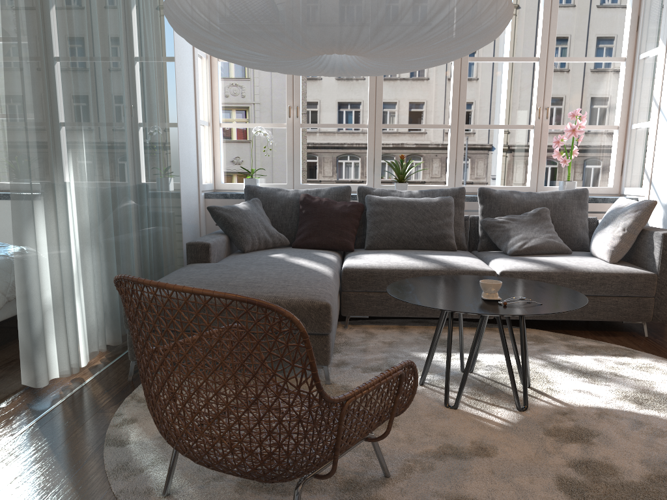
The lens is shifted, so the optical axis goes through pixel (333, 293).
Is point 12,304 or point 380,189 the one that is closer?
point 12,304

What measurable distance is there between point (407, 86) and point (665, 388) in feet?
190

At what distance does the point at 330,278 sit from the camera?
10.2 ft

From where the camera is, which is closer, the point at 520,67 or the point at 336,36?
the point at 336,36

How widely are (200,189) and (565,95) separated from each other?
51864mm

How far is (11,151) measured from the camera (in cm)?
209

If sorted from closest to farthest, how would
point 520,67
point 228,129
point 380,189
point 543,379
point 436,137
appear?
point 543,379 < point 380,189 < point 520,67 < point 436,137 < point 228,129

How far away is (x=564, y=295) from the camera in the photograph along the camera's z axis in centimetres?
245

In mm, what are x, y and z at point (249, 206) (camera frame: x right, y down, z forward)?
(-605, -626, 4164)

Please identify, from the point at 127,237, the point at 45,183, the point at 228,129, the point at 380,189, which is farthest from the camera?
the point at 228,129

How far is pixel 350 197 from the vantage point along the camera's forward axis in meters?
4.40

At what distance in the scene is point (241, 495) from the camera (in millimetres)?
1755

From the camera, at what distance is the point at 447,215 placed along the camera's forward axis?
417cm

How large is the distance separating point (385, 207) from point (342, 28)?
2.20 m

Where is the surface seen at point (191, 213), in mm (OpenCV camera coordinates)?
(-1072, -598, 4338)

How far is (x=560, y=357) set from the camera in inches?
123

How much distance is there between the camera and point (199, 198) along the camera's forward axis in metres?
4.53

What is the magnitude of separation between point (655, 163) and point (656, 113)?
37 cm

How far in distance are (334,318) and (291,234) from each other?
170 cm

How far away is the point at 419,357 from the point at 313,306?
80cm

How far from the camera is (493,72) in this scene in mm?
53384

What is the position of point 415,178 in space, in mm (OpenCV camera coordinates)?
(8179, -11536, 57634)
